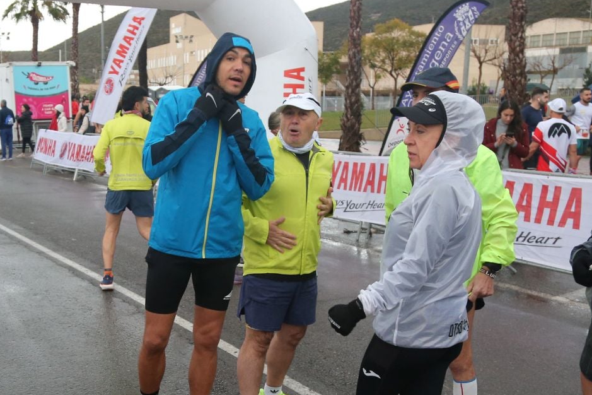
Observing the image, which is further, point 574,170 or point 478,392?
point 574,170

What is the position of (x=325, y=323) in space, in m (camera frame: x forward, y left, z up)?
(6.17, -0.24, -1.10)

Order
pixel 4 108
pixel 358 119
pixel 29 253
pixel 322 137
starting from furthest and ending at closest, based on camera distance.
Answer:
pixel 322 137 > pixel 4 108 > pixel 358 119 > pixel 29 253

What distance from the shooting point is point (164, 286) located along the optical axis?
11.1 ft

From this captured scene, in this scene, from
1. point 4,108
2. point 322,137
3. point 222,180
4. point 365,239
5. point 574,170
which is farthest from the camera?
point 322,137

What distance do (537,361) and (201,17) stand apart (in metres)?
8.77

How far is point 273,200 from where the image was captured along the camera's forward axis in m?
3.81

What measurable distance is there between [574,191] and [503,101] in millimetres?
3489

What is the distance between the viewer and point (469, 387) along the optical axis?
372 cm

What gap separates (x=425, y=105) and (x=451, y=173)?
1.00ft

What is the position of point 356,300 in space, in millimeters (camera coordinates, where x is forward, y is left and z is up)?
(2596, -212, -378)

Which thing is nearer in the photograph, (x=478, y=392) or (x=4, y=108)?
(x=478, y=392)

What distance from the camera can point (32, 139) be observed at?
2733 cm

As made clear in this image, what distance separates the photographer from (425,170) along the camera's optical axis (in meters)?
2.82

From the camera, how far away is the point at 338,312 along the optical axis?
8.51 ft

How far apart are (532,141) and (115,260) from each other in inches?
242

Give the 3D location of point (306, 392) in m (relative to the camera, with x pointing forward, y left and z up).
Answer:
(4.63, -0.07, -1.29)

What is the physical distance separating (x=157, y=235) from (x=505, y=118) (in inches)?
308

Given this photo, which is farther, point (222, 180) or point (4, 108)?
point (4, 108)

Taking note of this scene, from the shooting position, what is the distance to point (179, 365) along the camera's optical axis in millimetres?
4990

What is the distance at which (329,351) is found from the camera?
17.9 ft

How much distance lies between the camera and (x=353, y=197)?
35.0 feet

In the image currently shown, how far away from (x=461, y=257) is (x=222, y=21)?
9.79 metres
